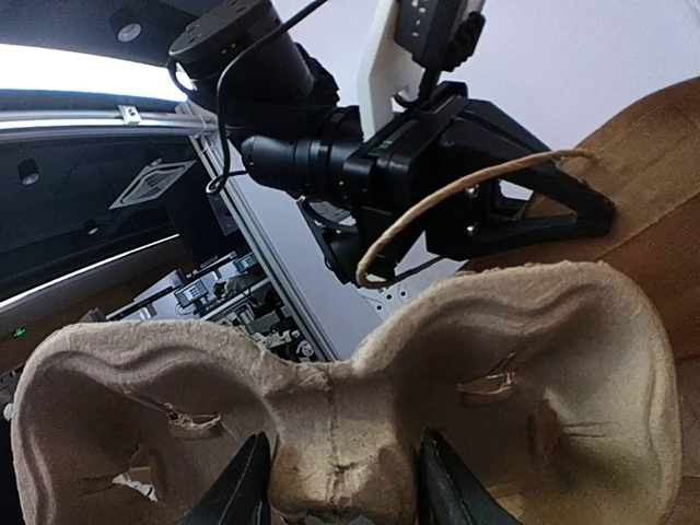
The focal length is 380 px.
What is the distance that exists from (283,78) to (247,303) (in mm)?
847

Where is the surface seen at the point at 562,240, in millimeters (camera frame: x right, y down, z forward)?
(97, -9, 146)

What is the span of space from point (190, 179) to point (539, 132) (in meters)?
0.77

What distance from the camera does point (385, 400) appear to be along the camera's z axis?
0.07 m

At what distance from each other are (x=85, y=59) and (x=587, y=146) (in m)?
0.56

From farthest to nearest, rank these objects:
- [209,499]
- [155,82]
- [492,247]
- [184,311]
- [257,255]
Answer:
[184,311], [257,255], [155,82], [492,247], [209,499]

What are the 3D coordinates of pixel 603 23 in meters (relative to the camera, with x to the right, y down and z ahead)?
(0.469, -0.422, 0.467)

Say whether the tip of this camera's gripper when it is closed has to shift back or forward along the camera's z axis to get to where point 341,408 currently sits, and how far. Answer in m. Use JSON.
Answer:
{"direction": "back", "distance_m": 0.021}

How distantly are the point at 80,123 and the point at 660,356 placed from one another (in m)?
0.59

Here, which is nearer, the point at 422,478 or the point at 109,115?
the point at 422,478

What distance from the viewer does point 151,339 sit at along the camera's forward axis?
0.07 m

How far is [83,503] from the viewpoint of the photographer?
0.289 feet

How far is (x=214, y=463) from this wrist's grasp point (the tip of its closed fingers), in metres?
0.04

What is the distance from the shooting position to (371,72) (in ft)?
0.44

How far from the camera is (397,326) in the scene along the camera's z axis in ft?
0.25

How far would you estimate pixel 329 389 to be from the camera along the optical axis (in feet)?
0.24

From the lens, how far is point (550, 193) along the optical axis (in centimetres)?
13.5

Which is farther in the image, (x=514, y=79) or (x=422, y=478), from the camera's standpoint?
(x=514, y=79)

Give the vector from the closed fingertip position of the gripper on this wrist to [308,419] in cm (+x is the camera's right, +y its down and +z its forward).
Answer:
(-0.8, -1.9, -2.2)

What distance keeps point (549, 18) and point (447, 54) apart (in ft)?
2.00

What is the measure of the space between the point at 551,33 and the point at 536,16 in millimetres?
39

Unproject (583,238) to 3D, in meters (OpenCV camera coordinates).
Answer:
(0.107, -0.009, 0.143)

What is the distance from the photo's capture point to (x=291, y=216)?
72.6 cm

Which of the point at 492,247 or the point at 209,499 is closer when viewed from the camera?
the point at 209,499

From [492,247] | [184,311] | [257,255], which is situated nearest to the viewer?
[492,247]

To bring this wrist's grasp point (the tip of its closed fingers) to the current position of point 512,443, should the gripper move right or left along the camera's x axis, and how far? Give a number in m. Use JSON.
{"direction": "right", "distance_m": 0.051}

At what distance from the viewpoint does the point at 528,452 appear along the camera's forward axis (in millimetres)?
97
